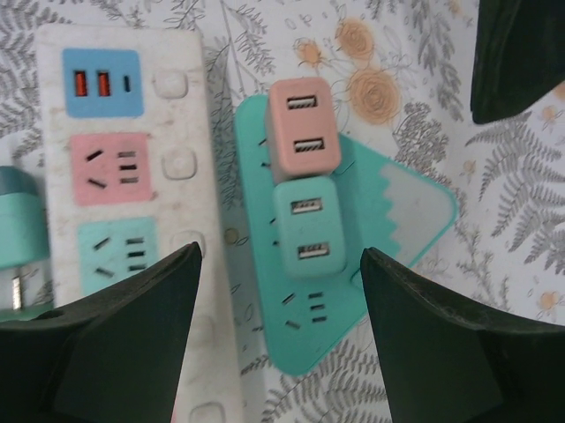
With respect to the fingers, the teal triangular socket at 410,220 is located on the right.
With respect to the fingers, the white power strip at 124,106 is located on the left.
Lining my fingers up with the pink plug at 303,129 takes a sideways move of 0.9 centimeters to the right.
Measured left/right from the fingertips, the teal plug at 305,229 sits 1.0 centimeters to the right.
